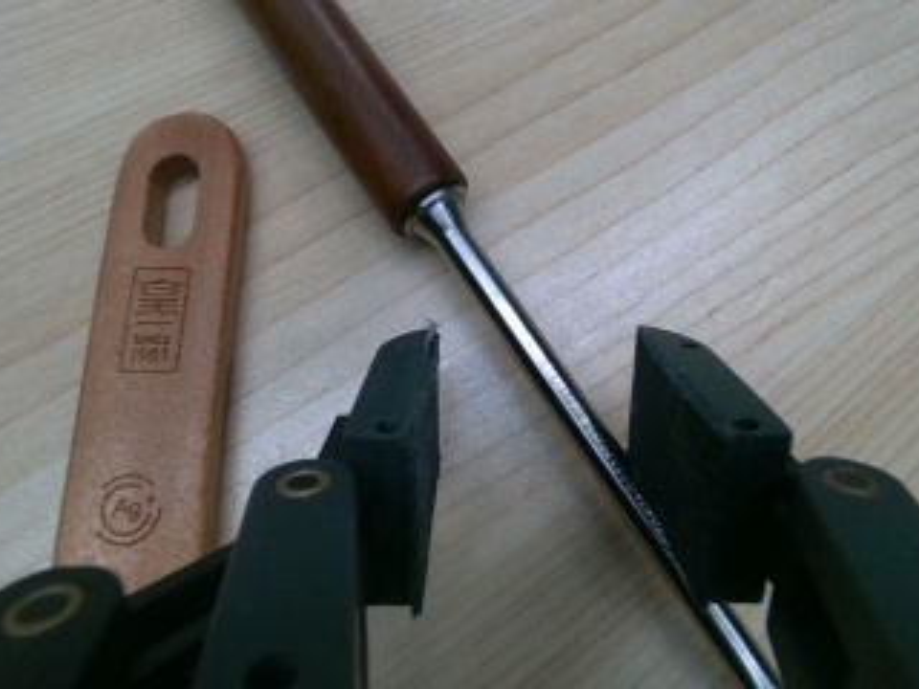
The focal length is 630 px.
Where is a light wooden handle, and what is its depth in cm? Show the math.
Position in the image: (139, 506)
Edges: (90, 341), (229, 362)
Apparent size = sqrt((229 - 90)**2 + (362 - 341)**2) = 141 px
True size ~ 2.5 cm
Distance = focal length * true size / apparent size = 630 * 2.5 / 141 = 11.2 cm
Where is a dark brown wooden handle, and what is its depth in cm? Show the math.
Position in the image: (400, 165)
Edges: (317, 119), (384, 70)
Apparent size = sqrt((384 - 317)**2 + (119 - 70)**2) = 83 px
True size ~ 1.6 cm
Distance = focal length * true size / apparent size = 630 * 1.6 / 83 = 12.1 cm
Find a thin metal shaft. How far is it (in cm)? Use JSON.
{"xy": [435, 222], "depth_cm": 11.5}
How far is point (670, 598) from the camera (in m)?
0.111
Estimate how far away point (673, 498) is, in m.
0.083
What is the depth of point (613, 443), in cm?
10.3
